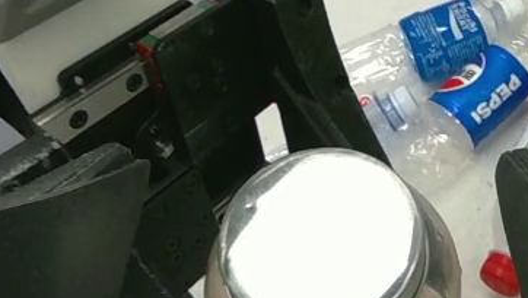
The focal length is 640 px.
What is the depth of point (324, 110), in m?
0.218
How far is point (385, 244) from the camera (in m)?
0.152
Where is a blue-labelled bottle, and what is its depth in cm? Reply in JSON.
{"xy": [432, 129], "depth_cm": 55.3}
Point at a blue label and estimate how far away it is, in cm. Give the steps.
Position in the image: (492, 85)
Endpoints: (457, 119), (518, 60)
Size in pixels = √((518 − 457)² + (119 − 60)²) = 85 px
Physical size ≈ 7.4 cm
Depth = focal length × physical size / size in pixels = 640 × 7.4 / 85 = 55.7 cm
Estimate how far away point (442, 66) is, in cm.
58.9
